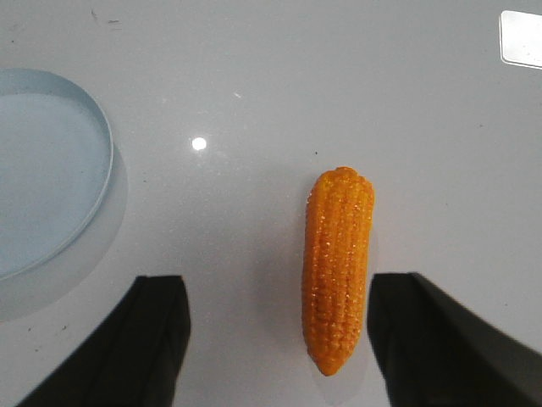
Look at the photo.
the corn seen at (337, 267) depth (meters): 0.266
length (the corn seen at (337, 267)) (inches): 5.5
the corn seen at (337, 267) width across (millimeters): 42
